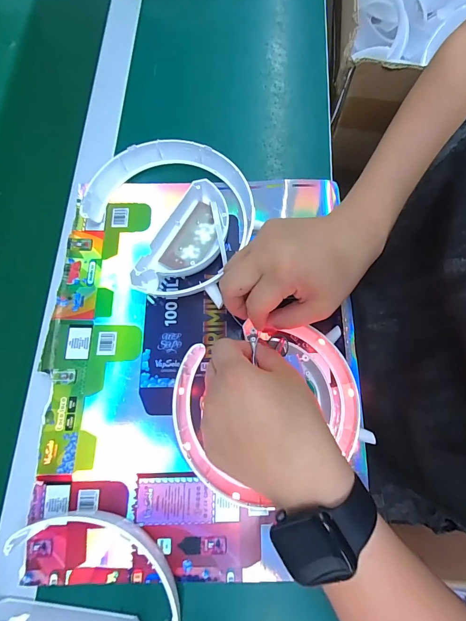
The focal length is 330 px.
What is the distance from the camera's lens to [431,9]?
59.4 centimetres

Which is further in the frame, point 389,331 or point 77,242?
point 77,242

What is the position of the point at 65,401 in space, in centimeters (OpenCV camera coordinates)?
(-15.1, 8.1, 31.2)

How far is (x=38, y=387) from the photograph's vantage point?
315mm

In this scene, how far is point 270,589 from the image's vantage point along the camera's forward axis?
27.5 cm

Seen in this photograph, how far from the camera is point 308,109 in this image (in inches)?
15.20

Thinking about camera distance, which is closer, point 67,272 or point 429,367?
point 429,367

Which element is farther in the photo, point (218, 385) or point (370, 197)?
point (370, 197)

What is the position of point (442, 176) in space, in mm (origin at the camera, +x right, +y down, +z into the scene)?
(131, -84, 198)

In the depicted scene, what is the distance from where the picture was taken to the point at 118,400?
0.31 m

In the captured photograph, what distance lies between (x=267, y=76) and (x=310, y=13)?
0.14m

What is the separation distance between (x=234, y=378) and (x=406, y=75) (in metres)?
0.40

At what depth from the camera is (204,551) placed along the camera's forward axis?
0.28 m

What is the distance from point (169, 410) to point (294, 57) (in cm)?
44.7

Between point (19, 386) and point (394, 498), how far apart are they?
0.95 metres

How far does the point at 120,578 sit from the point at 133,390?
145mm

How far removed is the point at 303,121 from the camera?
0.38 meters

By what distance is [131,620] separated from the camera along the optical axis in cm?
27.2

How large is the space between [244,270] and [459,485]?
0.24 m

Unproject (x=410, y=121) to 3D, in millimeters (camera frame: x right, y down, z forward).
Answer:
(154, -164, 272)

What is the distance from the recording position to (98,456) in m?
0.30

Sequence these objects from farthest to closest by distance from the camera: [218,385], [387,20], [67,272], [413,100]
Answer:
[387,20] > [67,272] > [413,100] > [218,385]

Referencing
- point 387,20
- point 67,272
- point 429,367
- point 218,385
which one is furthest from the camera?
point 387,20
